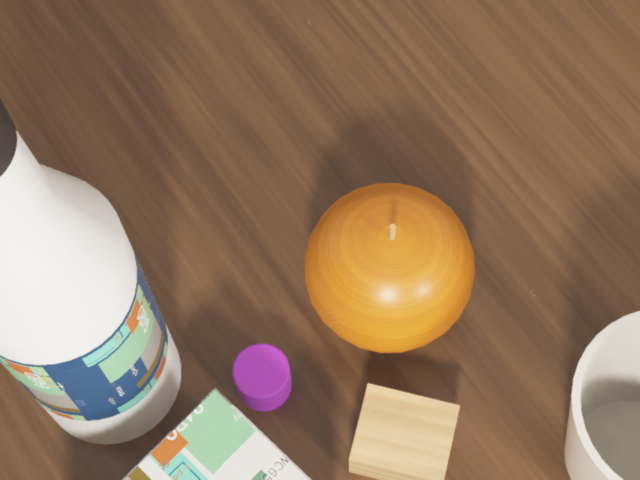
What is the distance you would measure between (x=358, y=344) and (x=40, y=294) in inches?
6.36

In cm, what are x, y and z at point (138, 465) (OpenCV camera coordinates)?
(-6.5, 8.1, 42.3)

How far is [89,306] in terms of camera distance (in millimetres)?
367

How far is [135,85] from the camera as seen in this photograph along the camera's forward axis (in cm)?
56.2

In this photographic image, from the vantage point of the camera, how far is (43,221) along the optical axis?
338mm

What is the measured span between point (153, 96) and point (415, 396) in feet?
0.64

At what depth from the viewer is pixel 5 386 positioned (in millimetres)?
505

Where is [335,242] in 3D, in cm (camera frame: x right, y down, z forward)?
(0.6, 0.1, 46.4)

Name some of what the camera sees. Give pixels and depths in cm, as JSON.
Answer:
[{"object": "block", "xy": [402, 436], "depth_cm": 46.7}]

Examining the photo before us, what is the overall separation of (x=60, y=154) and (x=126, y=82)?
4.8cm

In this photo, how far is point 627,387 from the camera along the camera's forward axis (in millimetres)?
481

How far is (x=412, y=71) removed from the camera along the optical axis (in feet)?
1.84

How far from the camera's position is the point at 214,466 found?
1.387 ft

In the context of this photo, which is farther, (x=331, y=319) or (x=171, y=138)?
(x=171, y=138)

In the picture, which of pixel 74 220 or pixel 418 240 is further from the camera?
pixel 418 240

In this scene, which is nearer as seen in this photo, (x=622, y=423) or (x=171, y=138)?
(x=622, y=423)

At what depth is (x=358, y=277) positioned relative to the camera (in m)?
0.46
